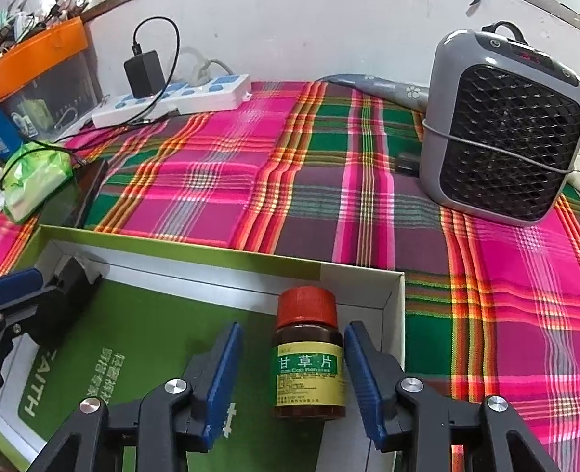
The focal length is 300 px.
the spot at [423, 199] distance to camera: 20.6cm
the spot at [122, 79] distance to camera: 47.6cm
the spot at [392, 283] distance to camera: 12.9cm
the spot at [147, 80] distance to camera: 34.7cm
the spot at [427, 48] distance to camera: 32.5cm
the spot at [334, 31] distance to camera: 34.9cm
